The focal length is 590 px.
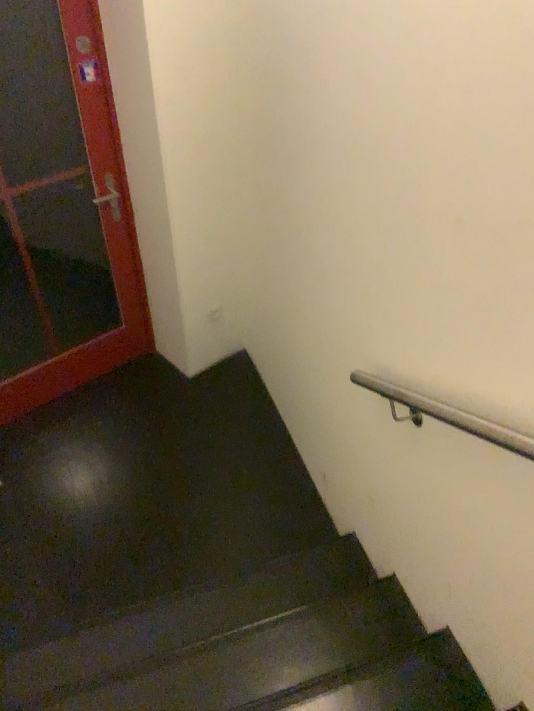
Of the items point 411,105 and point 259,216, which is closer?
point 411,105

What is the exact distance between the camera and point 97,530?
2.47m

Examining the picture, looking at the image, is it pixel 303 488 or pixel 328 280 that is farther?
pixel 303 488

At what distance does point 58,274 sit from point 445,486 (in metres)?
3.00

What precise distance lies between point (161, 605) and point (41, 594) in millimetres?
487

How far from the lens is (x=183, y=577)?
2240mm

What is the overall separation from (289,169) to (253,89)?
44 centimetres

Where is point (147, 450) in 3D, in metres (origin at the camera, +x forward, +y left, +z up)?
(2.79, 0.56, -0.48)

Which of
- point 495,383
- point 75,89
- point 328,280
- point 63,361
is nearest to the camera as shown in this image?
point 495,383

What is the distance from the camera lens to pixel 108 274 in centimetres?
337

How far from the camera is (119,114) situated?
7.87ft

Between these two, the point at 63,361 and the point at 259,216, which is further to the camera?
the point at 63,361

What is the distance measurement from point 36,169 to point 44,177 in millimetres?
1014

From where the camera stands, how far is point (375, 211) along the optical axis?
154 centimetres

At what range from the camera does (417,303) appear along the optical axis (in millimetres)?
1448

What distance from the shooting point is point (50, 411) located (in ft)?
9.73

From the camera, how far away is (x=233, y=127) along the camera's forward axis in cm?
255

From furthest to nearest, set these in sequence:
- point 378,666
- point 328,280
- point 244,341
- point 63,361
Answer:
point 244,341 → point 63,361 → point 328,280 → point 378,666

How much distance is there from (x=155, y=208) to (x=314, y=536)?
1.55 meters

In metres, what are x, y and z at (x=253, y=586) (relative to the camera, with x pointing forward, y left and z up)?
(2.11, 0.05, -0.85)

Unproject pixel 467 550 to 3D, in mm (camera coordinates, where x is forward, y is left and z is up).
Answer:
(1498, -509, -511)

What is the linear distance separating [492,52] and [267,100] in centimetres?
124

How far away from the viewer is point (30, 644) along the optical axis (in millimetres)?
1955
